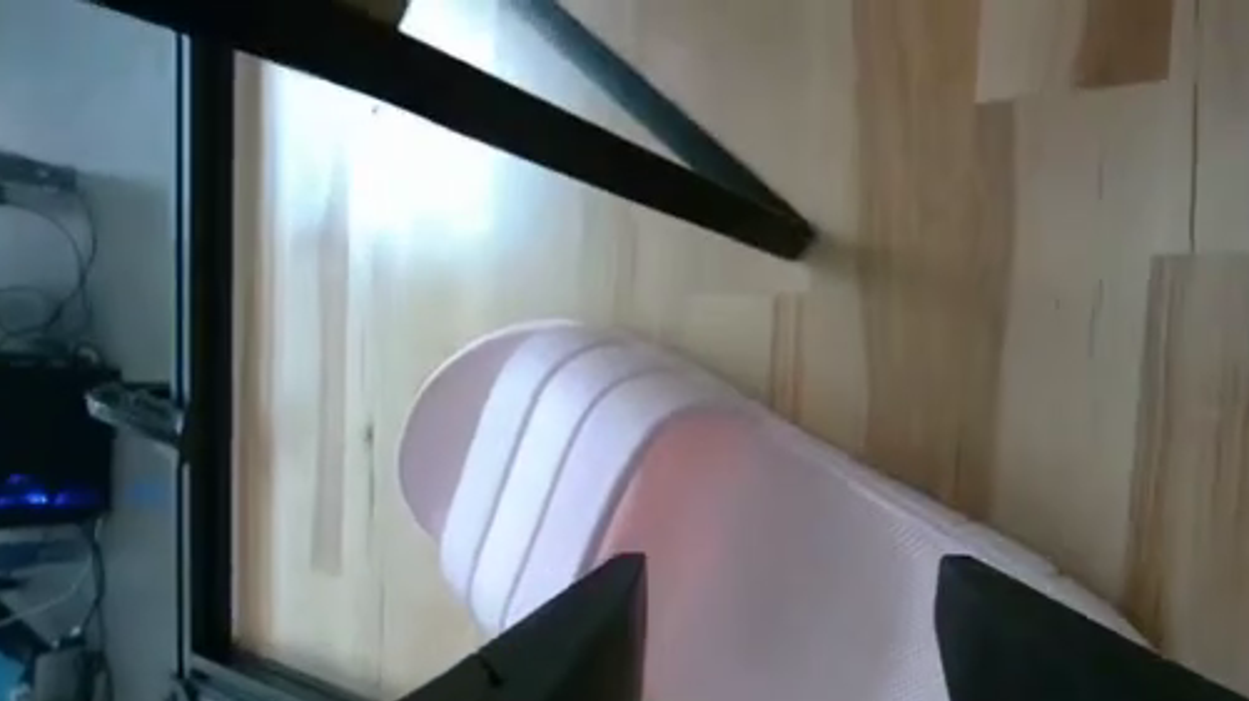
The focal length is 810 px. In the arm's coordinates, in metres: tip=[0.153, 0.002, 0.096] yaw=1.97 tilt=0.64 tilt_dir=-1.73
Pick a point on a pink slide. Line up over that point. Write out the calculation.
Pink slide: pixel (654, 522)
Where the gripper would land: (1010, 522)
Offset right in the picture ≈ -0.074 m
Offset up in the picture ≈ 0.001 m
Picture right, in the arm's axes = (cos(yaw), sin(yaw)) = (cos(1.97), sin(1.97)) = (-0.389, 0.921)
Picture up, in the arm's axes = (-sin(yaw), cos(yaw)) = (-0.921, -0.389)
Move = offset right × picture right + offset up × picture up = -0.074 × (-0.389, 0.921) + 0.001 × (-0.921, -0.389) = (0.028, -0.069) m
New position = tip + move = (0.153, 0.002) + (0.028, -0.069) = (0.181, -0.067) m
Length of the move = √(0.028² + (-0.069)²) = 0.074 m
Lined up before moving (within 0.02 m)? 0.074 ≥ 0.02, so no
